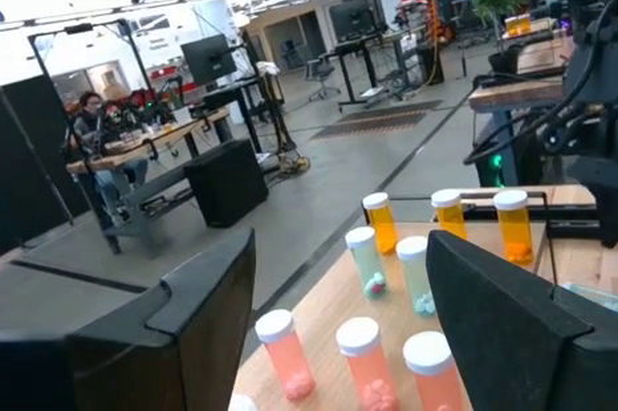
Input: Could you estimate how far the white cap at (358, 338) is from the camera (cm)?
Output: Approximately 26 cm.
Input: what's the side-to-side gap from the fingers to the pink-red medicine bottle at (273, 325)
[cm]
Output: Left 4 cm.
Input: Is the gripper currently to the right of the white cap at (358, 338), so that it must move left? Reply YES or NO.
Output: NO.
Input: in my own camera frame should I move up or down so I'm pointing straight at the pink medicine bottle at (427, 353)
Output: Down.
Input: which way to nudge the arm for the pink medicine bottle at (427, 353), left or right
Output: Right.
Input: As seen by the hand camera, should the hand move up or down to line up on the white cap at (358, 338)?
Output: Down.
